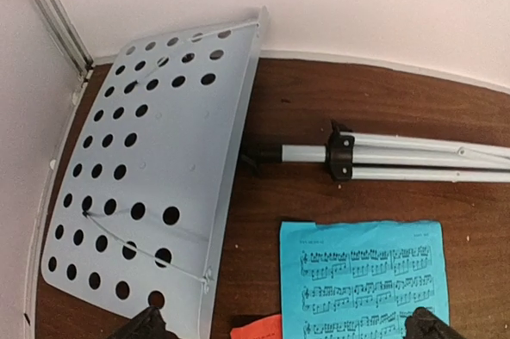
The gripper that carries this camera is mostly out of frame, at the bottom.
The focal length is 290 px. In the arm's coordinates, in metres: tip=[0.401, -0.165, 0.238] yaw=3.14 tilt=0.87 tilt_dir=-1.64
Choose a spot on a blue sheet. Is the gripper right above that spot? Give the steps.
Blue sheet: pixel (355, 279)
Where the gripper would land: (270, 312)
Gap right in the picture ≈ 0.097 m
Gap up in the picture ≈ 0.037 m
Picture right, in the arm's axes = (cos(yaw), sin(yaw)) = (cos(3.14), sin(3.14)) = (-1.000, 0.002)
Picture up, in the arm's axes = (-sin(yaw), cos(yaw)) = (-0.002, -1.000)
Move = gap right × picture right + gap up × picture up = 0.097 × (-1.000, 0.002) + 0.037 × (-0.002, -1.000) = (-0.097, -0.037) m
Target = tip + move = (0.401, -0.165) + (-0.097, -0.037) = (0.304, -0.202) m
Distance to move = √((-0.097)² + (-0.037)²) = 0.104 m
Lined up (within 0.02 m)? 0.104 ≥ 0.02, so no
